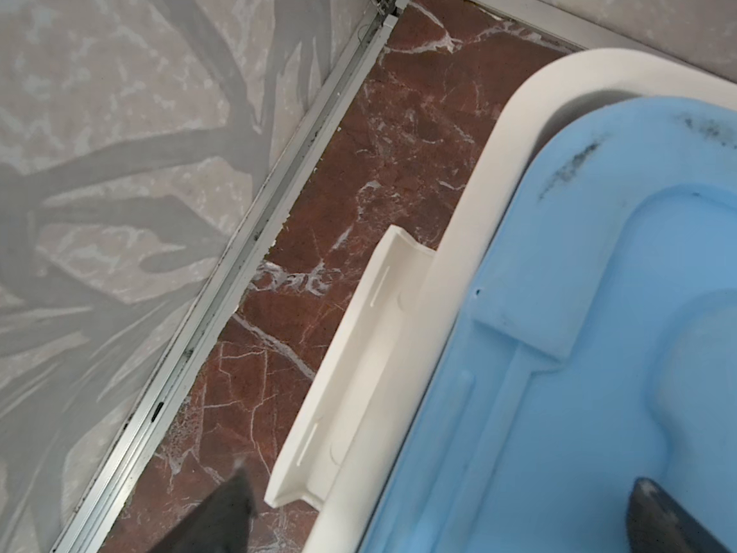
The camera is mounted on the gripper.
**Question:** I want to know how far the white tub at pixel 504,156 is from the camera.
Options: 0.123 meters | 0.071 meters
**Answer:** 0.123 meters

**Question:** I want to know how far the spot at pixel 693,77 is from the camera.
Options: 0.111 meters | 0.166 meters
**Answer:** 0.111 meters

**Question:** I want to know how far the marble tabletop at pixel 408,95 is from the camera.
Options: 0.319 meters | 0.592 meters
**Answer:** 0.319 meters

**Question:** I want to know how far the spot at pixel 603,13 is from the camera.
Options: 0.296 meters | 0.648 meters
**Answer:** 0.296 meters

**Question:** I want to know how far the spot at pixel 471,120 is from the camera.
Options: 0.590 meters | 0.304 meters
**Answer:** 0.304 meters

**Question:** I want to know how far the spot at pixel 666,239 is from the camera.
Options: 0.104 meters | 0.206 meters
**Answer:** 0.104 meters

